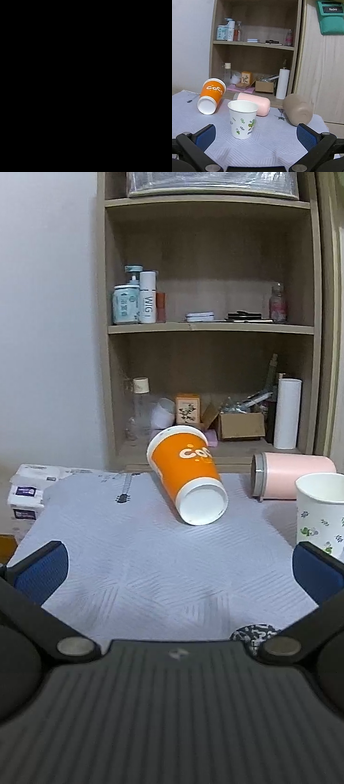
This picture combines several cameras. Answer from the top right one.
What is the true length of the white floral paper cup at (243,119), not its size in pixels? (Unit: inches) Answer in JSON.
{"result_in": 3.9}
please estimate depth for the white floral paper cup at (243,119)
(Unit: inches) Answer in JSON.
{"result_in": 12.6}
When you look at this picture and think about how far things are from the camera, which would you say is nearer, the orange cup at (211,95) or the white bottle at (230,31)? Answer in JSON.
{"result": "orange cup"}
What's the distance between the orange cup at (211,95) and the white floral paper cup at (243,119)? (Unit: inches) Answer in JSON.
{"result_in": 6.7}
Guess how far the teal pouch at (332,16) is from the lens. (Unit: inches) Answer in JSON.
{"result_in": 21.4}
